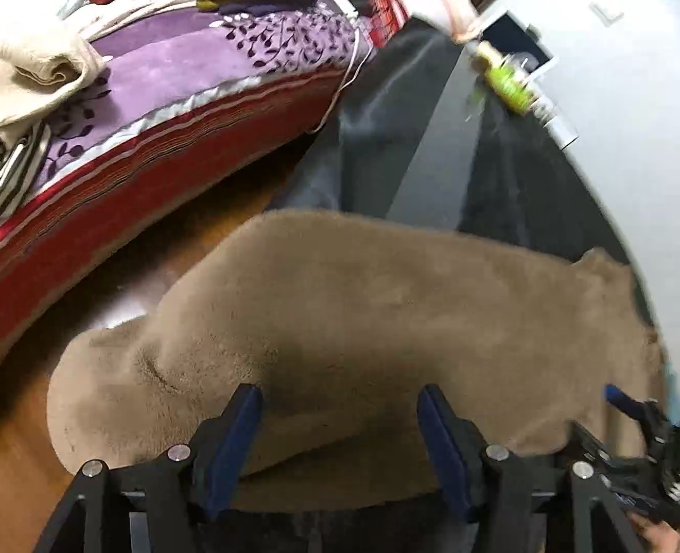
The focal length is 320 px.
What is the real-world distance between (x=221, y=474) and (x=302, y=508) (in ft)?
0.162

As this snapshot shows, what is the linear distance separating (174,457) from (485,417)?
0.126m

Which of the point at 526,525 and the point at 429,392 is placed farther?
the point at 429,392

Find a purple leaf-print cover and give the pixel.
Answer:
[200,70]

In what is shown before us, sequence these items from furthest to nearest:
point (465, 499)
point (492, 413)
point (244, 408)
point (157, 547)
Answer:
point (492, 413)
point (244, 408)
point (465, 499)
point (157, 547)

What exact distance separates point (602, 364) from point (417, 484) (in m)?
0.153

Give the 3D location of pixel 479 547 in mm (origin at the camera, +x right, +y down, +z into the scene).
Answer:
(28, 52, 40)

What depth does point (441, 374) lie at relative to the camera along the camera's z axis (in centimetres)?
12.0

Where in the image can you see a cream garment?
[20, 81]

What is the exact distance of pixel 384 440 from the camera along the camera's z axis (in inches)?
4.24

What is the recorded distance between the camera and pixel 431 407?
91 millimetres

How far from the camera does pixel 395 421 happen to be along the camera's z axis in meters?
0.111

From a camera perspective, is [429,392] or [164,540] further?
[429,392]

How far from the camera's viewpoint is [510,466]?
0.190 ft

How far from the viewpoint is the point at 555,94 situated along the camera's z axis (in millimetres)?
755

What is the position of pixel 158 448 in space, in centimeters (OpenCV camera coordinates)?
(-6.0, 5.5, 7.9)

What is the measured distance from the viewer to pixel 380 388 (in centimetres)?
11.1

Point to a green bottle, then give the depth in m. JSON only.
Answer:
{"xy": [506, 83], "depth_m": 0.293}

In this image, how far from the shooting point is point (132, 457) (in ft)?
0.247
